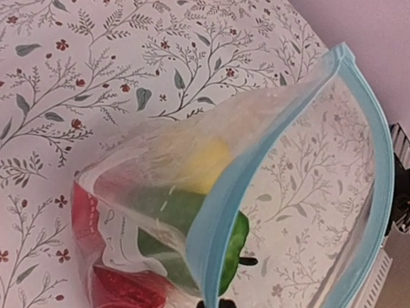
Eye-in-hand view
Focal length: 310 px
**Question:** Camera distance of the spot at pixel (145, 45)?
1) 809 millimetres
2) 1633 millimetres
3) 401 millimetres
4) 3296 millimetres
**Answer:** 3

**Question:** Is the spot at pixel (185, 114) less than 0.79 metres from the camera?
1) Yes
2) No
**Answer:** 1

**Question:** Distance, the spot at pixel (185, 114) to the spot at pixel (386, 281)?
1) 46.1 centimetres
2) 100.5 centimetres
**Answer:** 1

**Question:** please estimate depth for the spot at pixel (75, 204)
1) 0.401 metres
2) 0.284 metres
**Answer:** 2

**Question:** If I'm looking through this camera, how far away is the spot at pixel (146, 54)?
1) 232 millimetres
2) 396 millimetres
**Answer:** 2

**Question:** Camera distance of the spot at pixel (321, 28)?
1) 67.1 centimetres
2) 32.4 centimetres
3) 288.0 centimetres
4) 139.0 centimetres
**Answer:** 1

